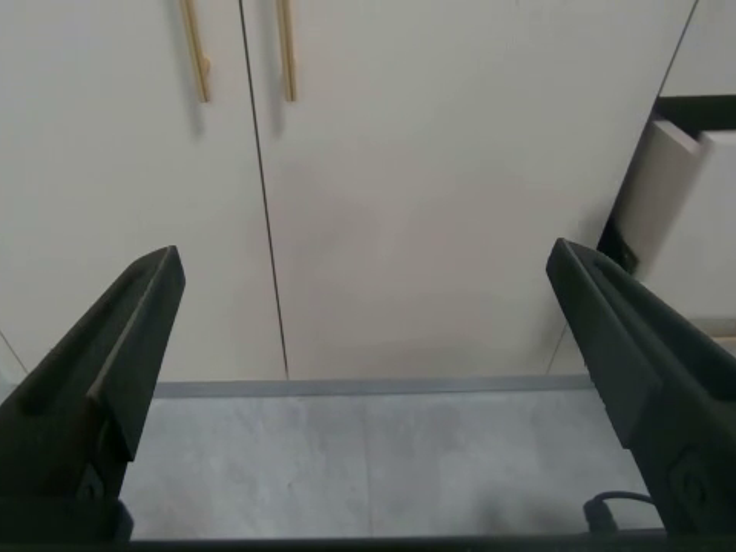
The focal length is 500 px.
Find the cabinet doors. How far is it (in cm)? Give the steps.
Position in the image: (425, 183)
Edges: (270, 189), (617, 189)
Size in pixels = 617 - 270 = 347 px
Actual size ≈ 38.8 cm
Distance = focal length · actual size / size in pixels = 500 · 38.8 / 347 = 55.9 cm
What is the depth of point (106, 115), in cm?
48.9
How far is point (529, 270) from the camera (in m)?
0.633
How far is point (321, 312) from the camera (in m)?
0.670
